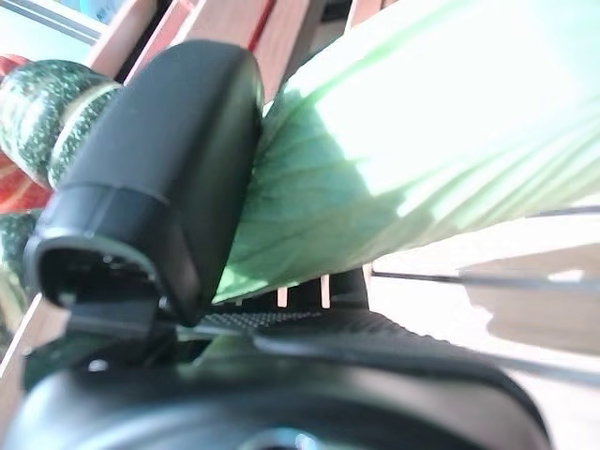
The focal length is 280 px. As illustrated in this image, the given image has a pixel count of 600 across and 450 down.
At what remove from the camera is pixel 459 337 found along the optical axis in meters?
0.281

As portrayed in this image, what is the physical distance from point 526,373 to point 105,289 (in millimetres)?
326

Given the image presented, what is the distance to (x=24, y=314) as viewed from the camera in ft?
0.647

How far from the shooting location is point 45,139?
0.799 ft

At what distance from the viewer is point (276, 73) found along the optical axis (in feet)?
1.135

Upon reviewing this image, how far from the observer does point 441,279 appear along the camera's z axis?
1.034 feet

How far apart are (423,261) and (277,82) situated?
0.280m

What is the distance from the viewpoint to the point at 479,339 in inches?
10.63

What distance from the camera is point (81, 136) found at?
0.237 metres

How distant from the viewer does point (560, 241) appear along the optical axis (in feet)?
0.825

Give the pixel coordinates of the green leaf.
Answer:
(375, 150)

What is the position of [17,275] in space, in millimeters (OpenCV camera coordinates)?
(-182, 34, 200)

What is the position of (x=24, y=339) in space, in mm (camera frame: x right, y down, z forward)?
(-172, 78, 195)
